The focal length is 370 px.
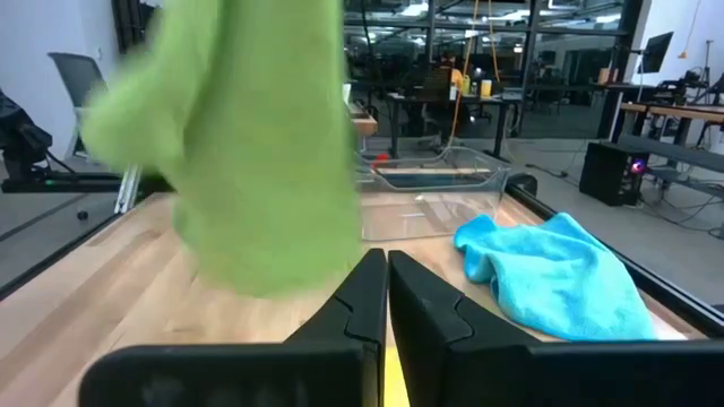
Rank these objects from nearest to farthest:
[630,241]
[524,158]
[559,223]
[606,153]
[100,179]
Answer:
[559,223], [100,179], [630,241], [606,153], [524,158]

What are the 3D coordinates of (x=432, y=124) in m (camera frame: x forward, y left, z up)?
(3.411, -0.667, 0.728)

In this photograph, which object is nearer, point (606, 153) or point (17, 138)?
point (17, 138)

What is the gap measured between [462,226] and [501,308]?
0.178 m

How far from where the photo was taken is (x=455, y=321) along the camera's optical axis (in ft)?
0.213

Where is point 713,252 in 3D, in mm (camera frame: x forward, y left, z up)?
(2478, -2397, -335)

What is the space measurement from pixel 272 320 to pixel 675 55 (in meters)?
4.655

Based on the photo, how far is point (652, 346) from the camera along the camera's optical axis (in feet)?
0.120

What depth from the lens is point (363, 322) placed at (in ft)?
0.207

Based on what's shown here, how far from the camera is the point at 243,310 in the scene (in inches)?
15.22

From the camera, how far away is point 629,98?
126.65 inches

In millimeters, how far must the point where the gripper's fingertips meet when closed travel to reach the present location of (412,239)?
458

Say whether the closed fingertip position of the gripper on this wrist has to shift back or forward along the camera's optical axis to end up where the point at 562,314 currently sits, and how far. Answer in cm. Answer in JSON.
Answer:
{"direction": "forward", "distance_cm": 26.6}

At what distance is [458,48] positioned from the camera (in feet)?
12.497

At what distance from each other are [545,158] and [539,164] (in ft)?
0.483

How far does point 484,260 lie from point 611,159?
349.8 centimetres

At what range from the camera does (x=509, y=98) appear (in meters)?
3.271

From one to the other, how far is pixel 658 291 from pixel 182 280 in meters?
0.554

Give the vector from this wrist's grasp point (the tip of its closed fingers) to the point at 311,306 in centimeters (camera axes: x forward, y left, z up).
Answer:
(28.7, 6.3, -9.3)

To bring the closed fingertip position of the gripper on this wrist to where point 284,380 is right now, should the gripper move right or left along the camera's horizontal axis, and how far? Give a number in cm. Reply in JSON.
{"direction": "left", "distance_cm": 1.8}

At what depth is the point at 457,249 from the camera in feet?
1.743

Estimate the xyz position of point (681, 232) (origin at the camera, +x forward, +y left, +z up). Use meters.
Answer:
(2.775, -2.448, -0.220)

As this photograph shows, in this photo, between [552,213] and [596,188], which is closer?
[552,213]

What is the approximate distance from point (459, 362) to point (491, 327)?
1.1 cm

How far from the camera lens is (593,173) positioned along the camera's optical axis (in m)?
3.404

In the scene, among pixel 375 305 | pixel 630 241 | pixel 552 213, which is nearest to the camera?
pixel 375 305

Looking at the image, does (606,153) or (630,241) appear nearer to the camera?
(630,241)
